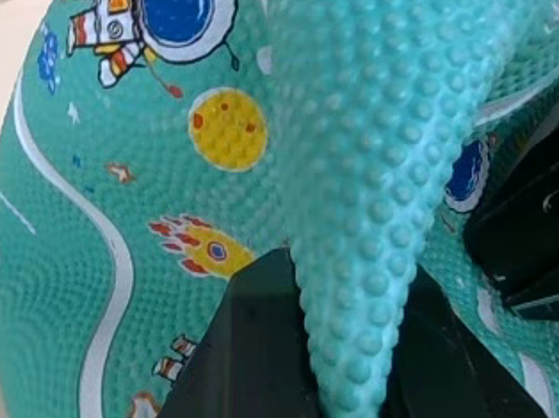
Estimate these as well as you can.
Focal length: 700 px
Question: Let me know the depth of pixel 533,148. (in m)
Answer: The distance from the camera to pixel 533,148 is 0.13 meters.

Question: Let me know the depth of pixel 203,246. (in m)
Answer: The distance from the camera to pixel 203,246 is 0.12 meters.

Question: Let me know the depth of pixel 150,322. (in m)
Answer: The distance from the camera to pixel 150,322 is 0.12 meters.

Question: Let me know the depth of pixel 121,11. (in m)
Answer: The distance from the camera to pixel 121,11 is 0.12 meters.

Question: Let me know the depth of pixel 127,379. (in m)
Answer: The distance from the camera to pixel 127,379 is 0.11 meters.

